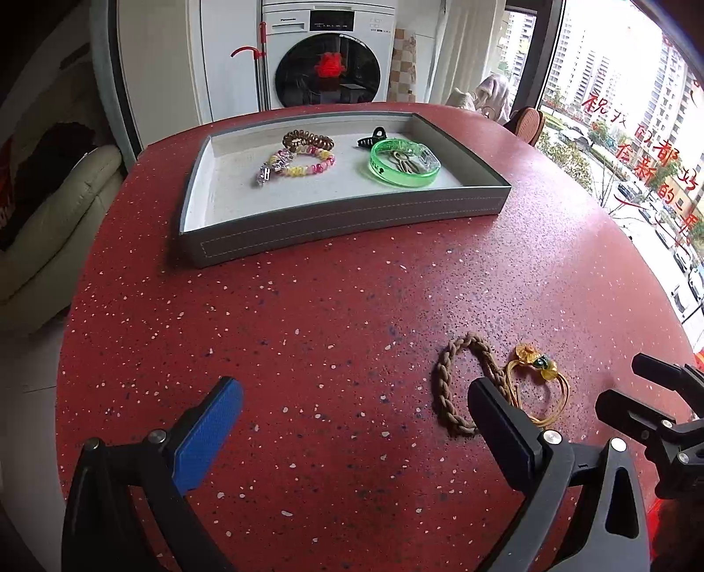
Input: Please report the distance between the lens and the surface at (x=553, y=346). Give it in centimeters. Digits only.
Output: 16.2
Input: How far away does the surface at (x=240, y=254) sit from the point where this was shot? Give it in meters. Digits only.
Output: 0.185
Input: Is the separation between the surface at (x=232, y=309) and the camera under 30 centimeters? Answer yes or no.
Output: Yes
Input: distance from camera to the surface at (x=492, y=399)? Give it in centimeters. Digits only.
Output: 8.7
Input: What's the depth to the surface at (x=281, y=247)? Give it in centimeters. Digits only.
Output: 19.4
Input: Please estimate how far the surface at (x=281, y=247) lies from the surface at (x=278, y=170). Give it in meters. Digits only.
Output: 0.102
